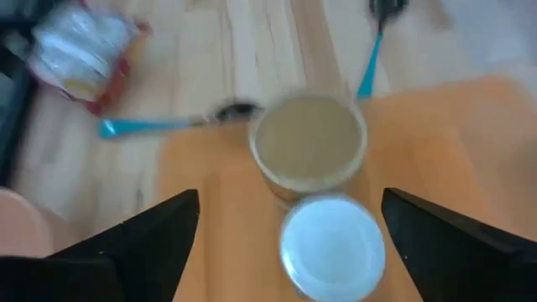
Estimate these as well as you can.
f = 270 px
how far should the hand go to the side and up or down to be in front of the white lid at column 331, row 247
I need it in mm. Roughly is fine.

The offset is 16 millimeters to the right and 23 millimeters down.

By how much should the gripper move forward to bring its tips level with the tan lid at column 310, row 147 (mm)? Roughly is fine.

32 millimeters forward.

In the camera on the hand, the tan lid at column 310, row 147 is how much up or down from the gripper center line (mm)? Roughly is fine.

Looks like 12 millimeters up.

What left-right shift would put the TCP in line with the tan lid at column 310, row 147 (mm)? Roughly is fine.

Approximately 10 millimeters to the right.

